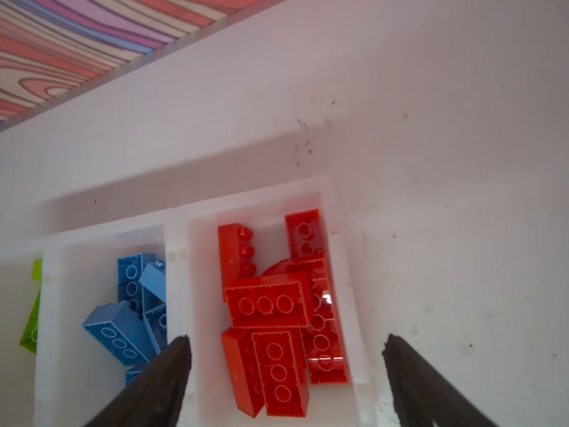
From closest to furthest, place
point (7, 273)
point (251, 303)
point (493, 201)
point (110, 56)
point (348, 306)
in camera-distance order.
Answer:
1. point (348, 306)
2. point (251, 303)
3. point (493, 201)
4. point (7, 273)
5. point (110, 56)

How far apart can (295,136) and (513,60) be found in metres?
0.213

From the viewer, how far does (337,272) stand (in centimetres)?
15.3

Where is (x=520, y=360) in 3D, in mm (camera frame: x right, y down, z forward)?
(184, 107, 187)

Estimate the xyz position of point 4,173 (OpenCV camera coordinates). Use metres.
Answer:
(-0.416, -0.057, 0.359)

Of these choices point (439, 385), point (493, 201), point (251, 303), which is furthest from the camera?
point (493, 201)

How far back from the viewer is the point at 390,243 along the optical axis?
0.221m

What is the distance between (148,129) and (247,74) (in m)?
0.143

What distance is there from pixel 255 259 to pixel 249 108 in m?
0.163

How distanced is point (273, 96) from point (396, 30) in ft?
0.475

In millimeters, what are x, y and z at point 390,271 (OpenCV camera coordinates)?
(96, 49, 217)

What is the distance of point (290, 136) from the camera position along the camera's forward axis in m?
0.263

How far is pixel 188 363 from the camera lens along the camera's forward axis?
0.092 m

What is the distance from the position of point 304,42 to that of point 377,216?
20.5 cm

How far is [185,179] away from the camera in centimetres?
28.5

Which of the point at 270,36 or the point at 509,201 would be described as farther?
the point at 270,36

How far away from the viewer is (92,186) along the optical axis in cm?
31.5

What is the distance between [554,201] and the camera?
0.650 ft

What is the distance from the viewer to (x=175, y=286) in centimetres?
17.5

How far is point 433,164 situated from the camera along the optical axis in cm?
22.4

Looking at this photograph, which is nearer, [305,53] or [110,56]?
[305,53]

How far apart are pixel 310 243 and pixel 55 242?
0.219 meters
